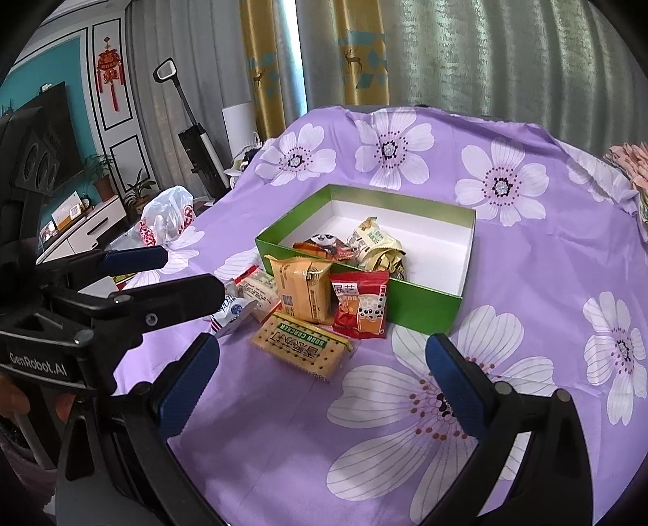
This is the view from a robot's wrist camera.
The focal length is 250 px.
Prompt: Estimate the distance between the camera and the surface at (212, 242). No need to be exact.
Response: 466 millimeters

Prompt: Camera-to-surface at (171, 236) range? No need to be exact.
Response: 797 millimeters

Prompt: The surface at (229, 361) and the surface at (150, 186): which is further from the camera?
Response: The surface at (150, 186)

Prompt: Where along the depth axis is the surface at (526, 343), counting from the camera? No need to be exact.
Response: 215 millimeters

